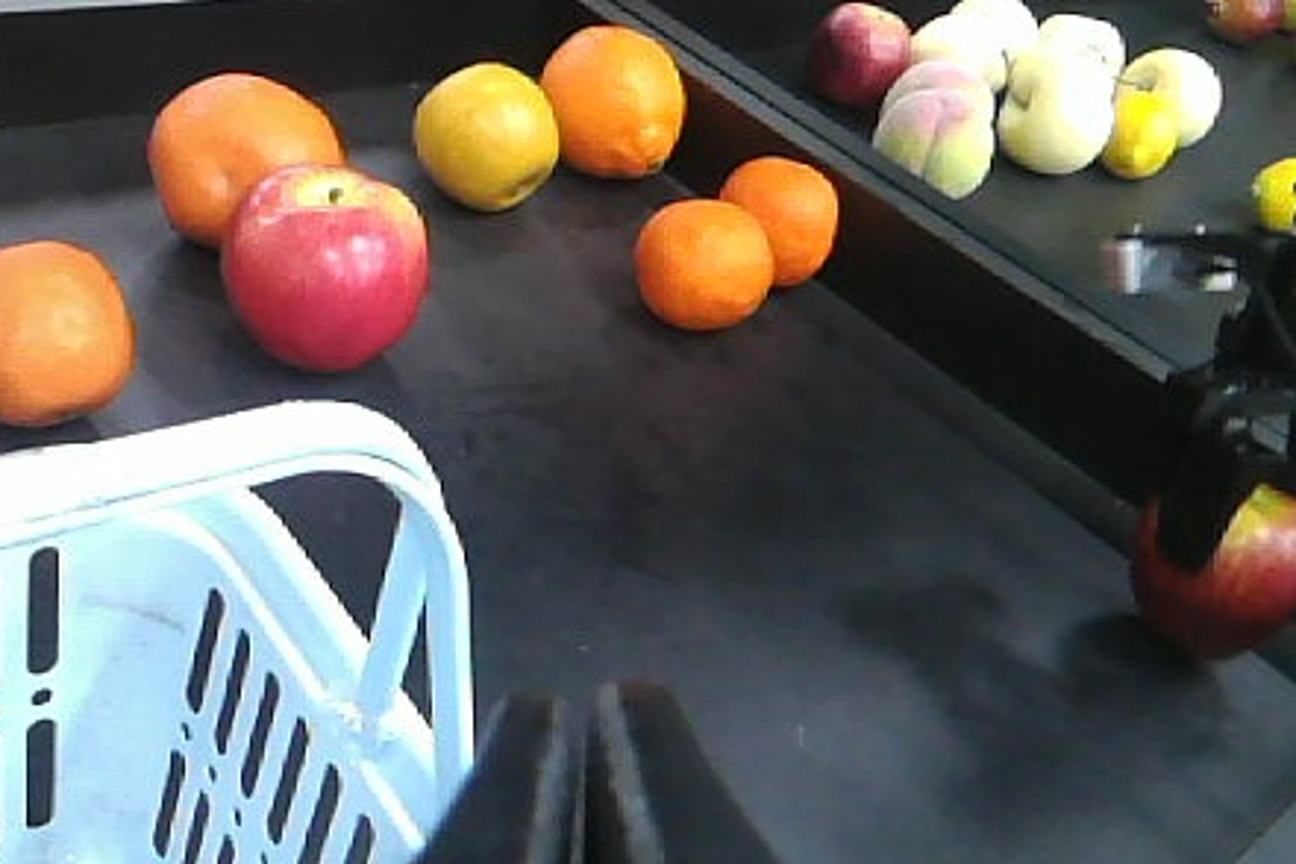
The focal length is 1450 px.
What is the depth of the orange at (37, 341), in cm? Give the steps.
Actual size ≈ 7.1 cm
Endpoints: (7, 249), (64, 419)
Size in the image = sqrt((64 - 7)^2 + (419 - 249)^2) = 179 px
Depth = focal length * actual size / size in the image = 1450 * 7.1 / 179 = 57.5 cm
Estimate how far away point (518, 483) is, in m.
0.665
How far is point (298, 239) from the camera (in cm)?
64.3
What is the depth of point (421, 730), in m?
0.345
